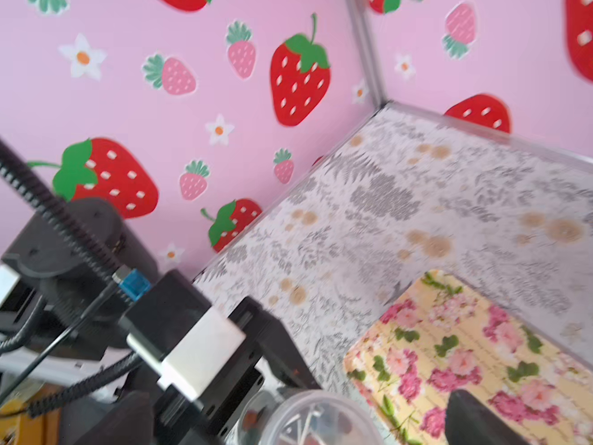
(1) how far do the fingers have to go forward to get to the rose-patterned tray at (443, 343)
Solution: ~26.4 centimetres
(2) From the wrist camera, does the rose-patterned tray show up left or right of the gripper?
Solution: right
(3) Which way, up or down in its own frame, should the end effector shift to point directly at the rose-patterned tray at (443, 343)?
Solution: down
